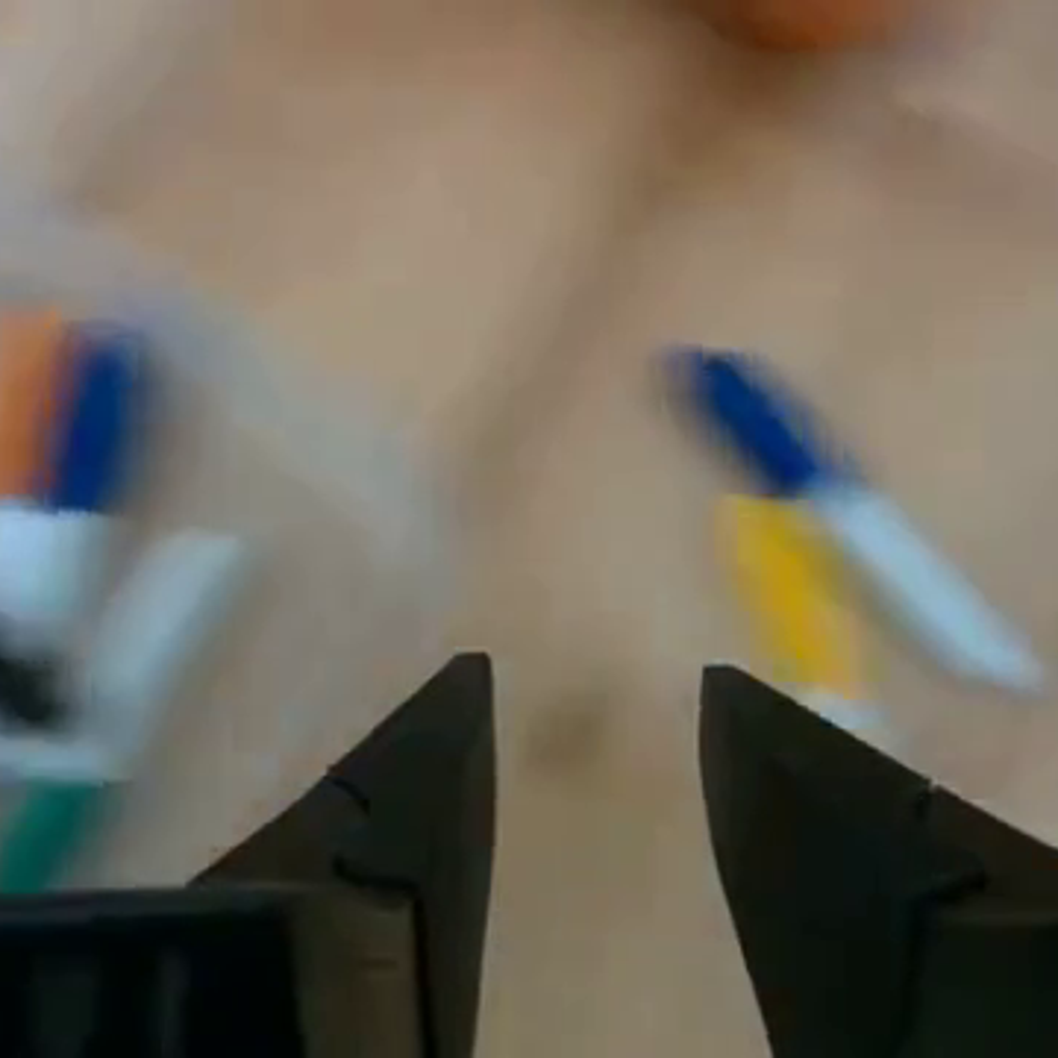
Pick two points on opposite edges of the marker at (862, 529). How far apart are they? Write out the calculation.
Physical span ≈ 9.2 cm
Edge pixels: (691, 351), (1017, 690)
Span in pixels = √((1017 - 691)² + (690 - 351)²) = 470 px
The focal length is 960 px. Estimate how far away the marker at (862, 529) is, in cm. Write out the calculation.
Depth = focal length × physical span / span in pixels = 960 × 9.2 / 470 = 18.8 cm
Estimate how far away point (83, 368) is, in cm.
18.5
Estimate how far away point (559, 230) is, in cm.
19.3
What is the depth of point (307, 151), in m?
0.19
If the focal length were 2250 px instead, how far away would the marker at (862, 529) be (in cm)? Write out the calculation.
Depth = focal length × physical span / span in pixels = 2250 × 9.2 / 470 = 44.0 cm
